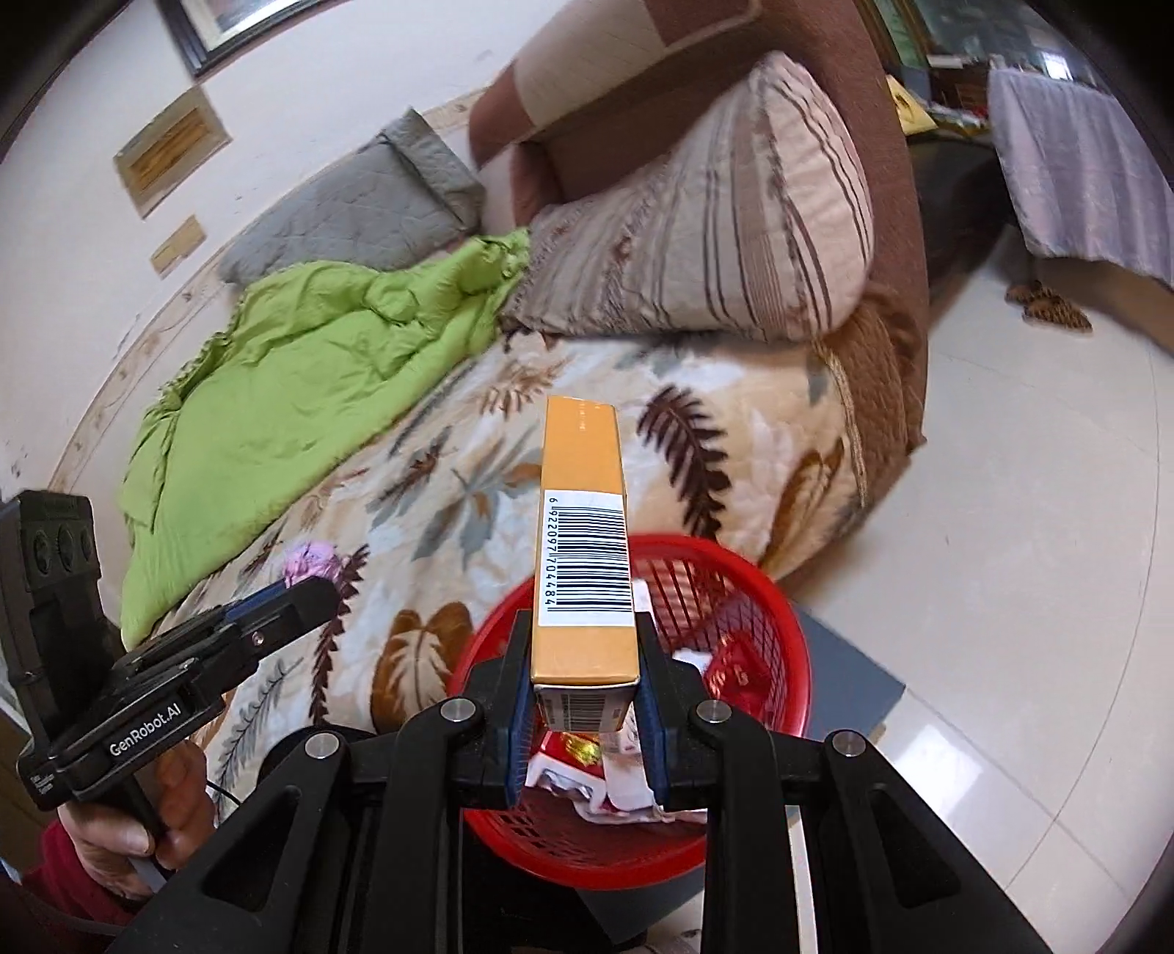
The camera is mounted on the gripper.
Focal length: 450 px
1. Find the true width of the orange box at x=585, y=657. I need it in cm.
2.5 cm
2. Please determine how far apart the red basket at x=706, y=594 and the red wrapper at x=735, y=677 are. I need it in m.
0.054 m
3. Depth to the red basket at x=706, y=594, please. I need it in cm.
26.2 cm
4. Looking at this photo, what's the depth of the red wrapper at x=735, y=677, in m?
0.242 m
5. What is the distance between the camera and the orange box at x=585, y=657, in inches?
4.1 in
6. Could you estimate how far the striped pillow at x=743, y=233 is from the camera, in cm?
30.4 cm
